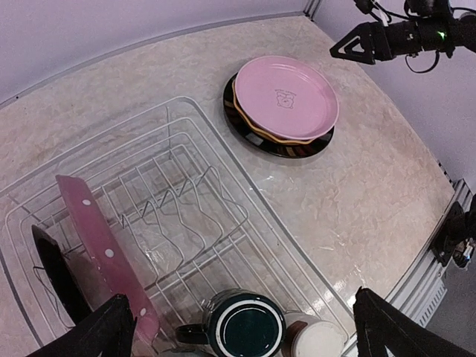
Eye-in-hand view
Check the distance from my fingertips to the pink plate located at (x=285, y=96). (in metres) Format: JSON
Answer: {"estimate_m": 0.443}
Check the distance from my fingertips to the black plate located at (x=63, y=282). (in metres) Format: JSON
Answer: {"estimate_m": 0.187}
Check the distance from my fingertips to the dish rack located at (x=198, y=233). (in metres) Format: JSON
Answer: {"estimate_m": 0.288}
